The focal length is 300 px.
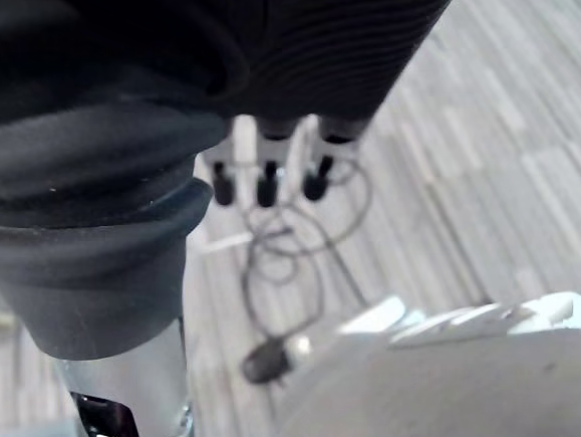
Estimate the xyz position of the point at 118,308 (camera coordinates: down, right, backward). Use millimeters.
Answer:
(33, -63, -106)

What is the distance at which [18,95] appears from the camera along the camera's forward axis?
0.194 ft

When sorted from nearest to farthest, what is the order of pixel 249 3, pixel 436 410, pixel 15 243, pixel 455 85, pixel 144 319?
1. pixel 249 3
2. pixel 15 243
3. pixel 144 319
4. pixel 436 410
5. pixel 455 85

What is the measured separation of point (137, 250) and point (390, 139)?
76.6cm

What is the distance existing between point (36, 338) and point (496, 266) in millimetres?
725

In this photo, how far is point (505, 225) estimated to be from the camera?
2.155 ft

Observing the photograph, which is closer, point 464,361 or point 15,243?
point 15,243

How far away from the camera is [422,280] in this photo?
2.048 ft

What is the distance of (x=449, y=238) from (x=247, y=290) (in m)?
0.440

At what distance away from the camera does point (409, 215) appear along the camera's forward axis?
2.233 ft

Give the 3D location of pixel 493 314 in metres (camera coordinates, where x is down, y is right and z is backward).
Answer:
(0.084, 0.176, -0.269)

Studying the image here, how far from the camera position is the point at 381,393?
0.599 feet

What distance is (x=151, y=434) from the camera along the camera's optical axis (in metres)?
0.150

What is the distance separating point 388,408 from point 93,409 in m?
0.155

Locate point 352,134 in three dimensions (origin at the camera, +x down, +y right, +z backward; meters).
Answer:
(-0.037, 0.027, -0.137)

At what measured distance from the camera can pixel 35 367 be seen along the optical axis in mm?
609

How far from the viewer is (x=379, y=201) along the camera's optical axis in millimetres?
699

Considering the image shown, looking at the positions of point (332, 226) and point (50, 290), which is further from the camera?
point (332, 226)

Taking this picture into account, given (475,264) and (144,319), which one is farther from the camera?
(475,264)

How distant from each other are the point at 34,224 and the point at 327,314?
58.4 centimetres

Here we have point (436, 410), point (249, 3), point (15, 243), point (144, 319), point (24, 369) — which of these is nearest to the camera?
point (249, 3)

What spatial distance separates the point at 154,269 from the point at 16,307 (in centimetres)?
5.2

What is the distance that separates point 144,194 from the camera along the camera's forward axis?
2.61 inches
